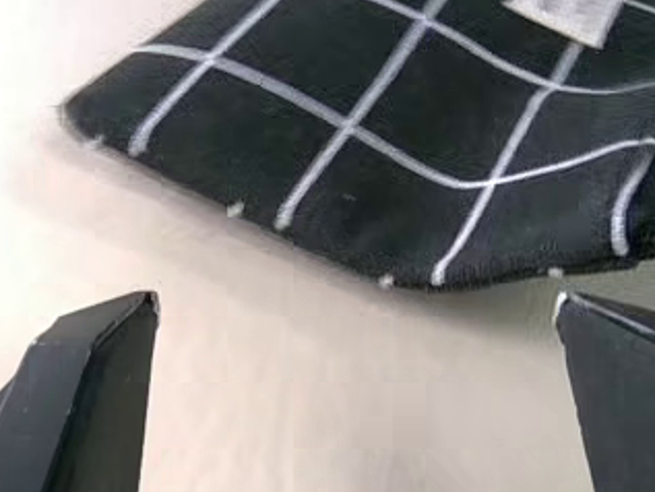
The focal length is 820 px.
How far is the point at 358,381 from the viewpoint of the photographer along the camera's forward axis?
0.493 ft

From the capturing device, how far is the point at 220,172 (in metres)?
0.172

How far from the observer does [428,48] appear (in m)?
0.204

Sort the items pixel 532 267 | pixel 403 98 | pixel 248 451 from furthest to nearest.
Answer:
pixel 403 98 → pixel 532 267 → pixel 248 451

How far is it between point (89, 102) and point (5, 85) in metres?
0.027

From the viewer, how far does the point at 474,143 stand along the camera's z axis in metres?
0.188

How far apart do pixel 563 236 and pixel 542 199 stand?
12 mm

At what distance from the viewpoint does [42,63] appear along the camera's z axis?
7.74 inches

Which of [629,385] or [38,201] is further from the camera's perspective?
[38,201]

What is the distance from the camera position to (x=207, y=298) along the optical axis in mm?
156

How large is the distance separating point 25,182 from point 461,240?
0.092 m

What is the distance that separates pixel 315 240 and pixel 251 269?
1.4cm

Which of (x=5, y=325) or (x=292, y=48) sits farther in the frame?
(x=292, y=48)

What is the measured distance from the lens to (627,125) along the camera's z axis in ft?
0.608

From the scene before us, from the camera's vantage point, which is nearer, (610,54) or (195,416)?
(195,416)

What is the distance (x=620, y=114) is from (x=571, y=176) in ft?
0.088

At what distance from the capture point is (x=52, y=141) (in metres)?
0.178

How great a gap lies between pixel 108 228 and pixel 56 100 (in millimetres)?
43

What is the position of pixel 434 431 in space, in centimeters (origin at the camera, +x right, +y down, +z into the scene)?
(1.9, 3.4, 14.6)

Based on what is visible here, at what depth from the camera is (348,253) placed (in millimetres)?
166

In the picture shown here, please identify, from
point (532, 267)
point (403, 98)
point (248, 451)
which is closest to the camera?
point (248, 451)

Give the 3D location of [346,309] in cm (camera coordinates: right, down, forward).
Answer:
(0.4, 1.3, 16.1)

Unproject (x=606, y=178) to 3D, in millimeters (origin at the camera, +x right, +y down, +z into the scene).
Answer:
(57, -14, 170)
